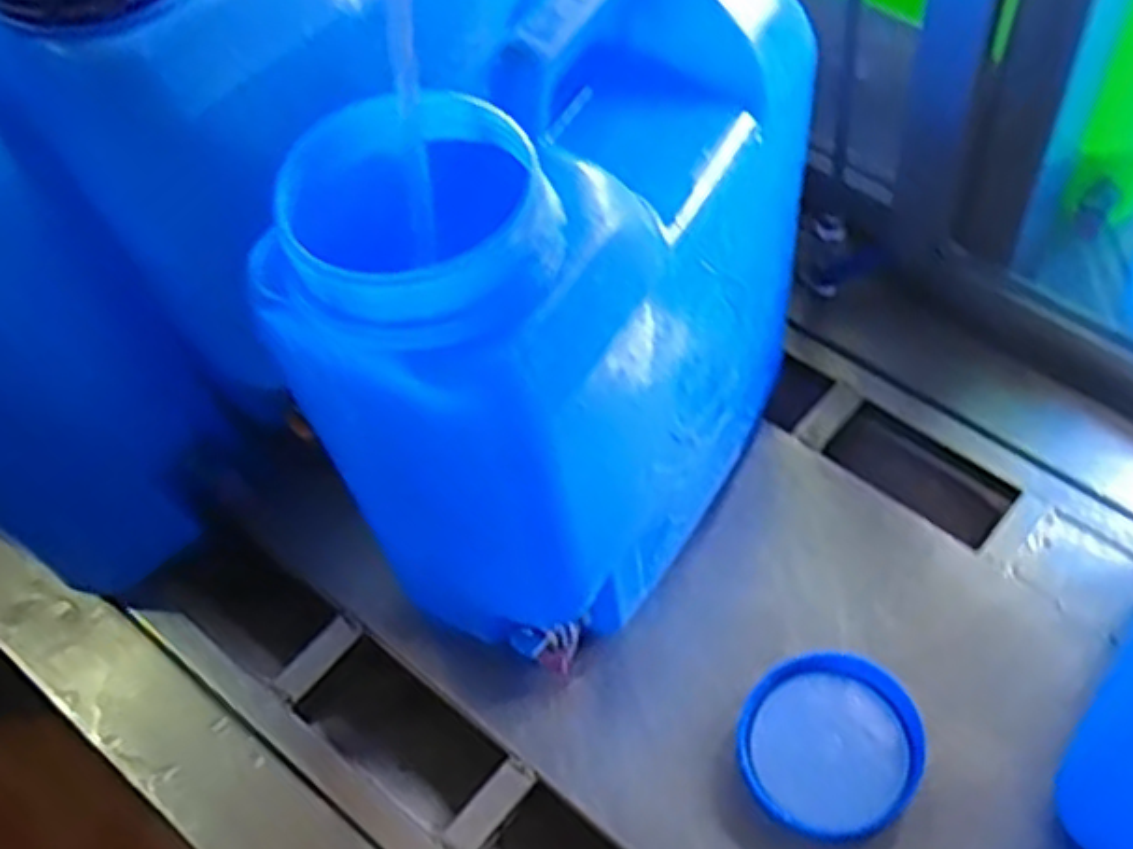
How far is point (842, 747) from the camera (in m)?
0.724
